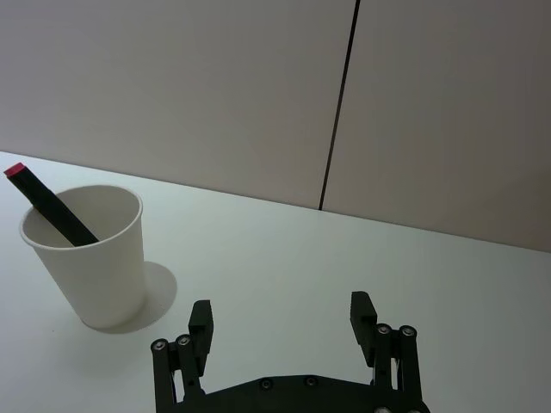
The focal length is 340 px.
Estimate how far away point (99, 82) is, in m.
0.452
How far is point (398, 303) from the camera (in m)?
0.368
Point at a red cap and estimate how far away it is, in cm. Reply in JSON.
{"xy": [18, 167], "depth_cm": 26.2}
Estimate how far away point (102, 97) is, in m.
0.465
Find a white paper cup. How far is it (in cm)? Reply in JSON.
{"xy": [98, 275], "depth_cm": 26.6}
